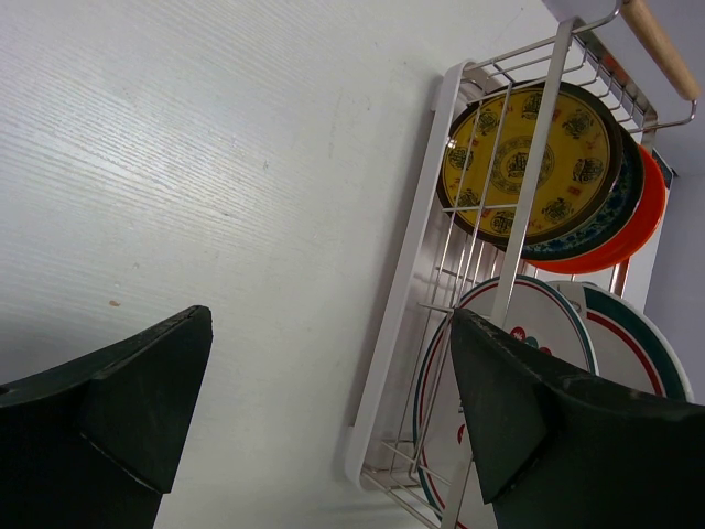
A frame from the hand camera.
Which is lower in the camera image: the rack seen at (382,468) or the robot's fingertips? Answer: The rack seen at (382,468)
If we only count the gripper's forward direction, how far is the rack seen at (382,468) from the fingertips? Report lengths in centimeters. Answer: About 3.3cm
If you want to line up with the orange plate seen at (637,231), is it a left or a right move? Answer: Right
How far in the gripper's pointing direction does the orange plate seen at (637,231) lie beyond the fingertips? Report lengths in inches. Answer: About 7.3in
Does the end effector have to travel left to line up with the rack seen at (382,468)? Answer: Nope
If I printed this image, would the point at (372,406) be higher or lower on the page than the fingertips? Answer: Lower
